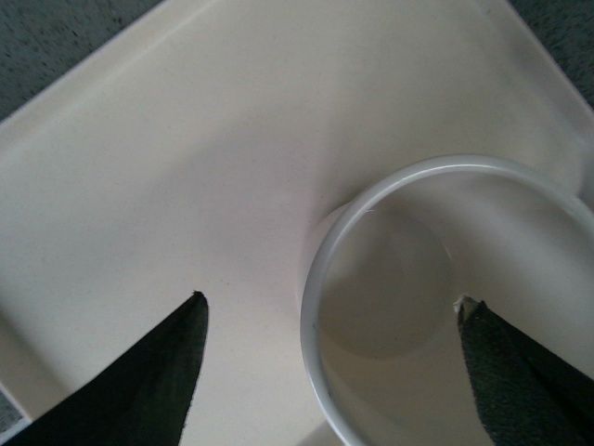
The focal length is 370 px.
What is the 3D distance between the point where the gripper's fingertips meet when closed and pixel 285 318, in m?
0.08

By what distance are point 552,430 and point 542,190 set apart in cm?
6.2

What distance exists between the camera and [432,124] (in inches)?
7.50

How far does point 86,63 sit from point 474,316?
0.651 feet

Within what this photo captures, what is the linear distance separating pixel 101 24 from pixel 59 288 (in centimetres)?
13.1

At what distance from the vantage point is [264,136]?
18.5cm

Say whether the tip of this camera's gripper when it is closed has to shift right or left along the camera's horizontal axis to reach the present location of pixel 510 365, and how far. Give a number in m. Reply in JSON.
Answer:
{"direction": "right", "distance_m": 0.037}

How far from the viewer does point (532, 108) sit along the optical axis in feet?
0.63

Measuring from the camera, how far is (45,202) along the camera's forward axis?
177mm

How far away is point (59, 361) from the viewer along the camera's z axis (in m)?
0.17

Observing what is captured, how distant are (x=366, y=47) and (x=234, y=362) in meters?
0.17

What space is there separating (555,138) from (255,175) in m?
0.16

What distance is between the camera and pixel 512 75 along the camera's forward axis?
0.636 ft

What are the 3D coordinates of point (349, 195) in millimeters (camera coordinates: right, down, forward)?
(26, -16, 185)

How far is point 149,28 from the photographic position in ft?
0.60

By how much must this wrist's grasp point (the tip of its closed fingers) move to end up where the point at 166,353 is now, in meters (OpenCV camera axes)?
(-0.035, 0.004, -0.027)

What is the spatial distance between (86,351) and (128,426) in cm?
13.4

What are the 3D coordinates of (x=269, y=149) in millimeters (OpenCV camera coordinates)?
(-13, -40, 185)

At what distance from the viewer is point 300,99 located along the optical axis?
0.19m

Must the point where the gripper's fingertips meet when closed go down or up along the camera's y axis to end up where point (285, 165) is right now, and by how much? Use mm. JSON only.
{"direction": "up", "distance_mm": 53}

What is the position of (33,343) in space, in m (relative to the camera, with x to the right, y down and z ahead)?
(-0.123, 0.054, 0.172)

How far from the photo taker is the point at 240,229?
18.2cm
